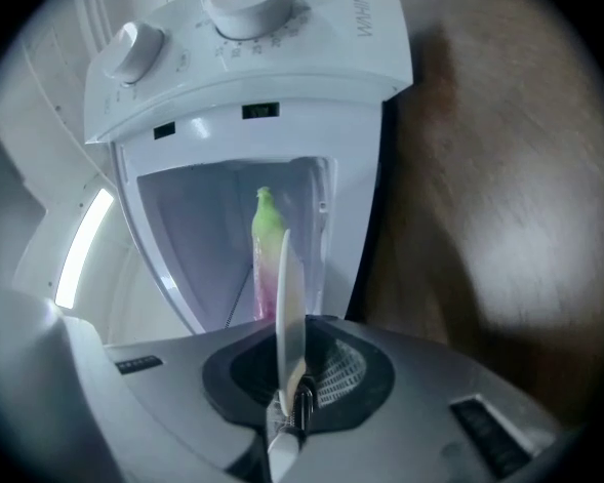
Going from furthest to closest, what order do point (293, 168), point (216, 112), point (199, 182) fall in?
point (293, 168) → point (199, 182) → point (216, 112)

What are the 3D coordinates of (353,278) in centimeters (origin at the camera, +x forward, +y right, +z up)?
(14.6, 5.0, -3.6)

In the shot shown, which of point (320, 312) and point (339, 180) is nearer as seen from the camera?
point (339, 180)

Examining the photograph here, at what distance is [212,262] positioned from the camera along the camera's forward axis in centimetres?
25.3

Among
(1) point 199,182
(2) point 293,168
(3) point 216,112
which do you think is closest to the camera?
(3) point 216,112

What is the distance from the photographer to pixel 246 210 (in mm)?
373

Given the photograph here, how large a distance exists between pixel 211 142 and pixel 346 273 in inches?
6.08

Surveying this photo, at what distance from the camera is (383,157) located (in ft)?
0.36

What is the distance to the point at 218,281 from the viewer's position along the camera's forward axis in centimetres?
26.7

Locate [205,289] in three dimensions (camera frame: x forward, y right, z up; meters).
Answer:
(0.219, -0.153, -0.078)

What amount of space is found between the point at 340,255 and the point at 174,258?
183mm

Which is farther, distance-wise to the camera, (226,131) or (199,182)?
(199,182)

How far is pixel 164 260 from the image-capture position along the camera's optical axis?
0.14 metres

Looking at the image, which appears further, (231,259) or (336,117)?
(231,259)

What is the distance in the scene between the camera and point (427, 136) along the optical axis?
0.219ft

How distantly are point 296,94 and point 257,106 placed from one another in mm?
25

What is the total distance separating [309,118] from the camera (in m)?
0.08

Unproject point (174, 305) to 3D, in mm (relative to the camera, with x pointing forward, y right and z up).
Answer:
(169, -174, -89)

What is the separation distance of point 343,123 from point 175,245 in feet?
0.68

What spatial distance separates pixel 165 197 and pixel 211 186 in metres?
0.12

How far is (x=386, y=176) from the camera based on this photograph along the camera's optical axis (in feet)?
0.38

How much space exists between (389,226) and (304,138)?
0.313 feet

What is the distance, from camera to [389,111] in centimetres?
8.9
